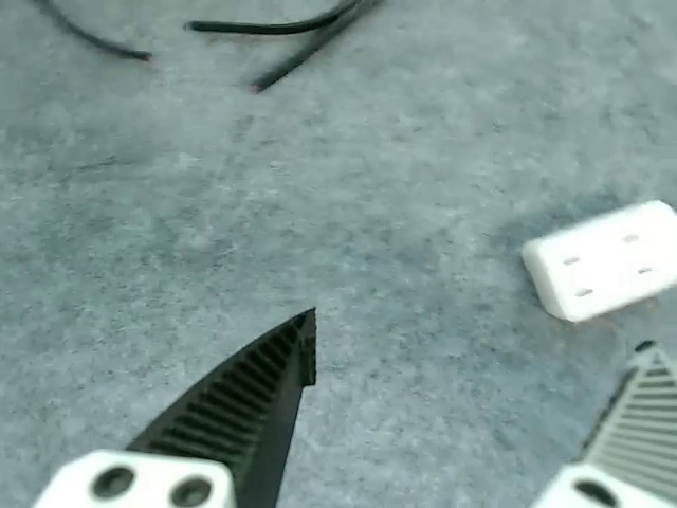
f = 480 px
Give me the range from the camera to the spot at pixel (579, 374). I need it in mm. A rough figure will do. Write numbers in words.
One hundred eighty-five millimetres.
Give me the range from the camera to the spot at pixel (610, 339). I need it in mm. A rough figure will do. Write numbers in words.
One hundred eighty-four millimetres.
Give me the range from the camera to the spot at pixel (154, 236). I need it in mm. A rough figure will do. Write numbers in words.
Two hundred eight millimetres.
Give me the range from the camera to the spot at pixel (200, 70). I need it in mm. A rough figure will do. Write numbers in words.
Two hundred five millimetres.
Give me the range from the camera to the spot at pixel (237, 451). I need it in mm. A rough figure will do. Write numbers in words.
Eighty-four millimetres.
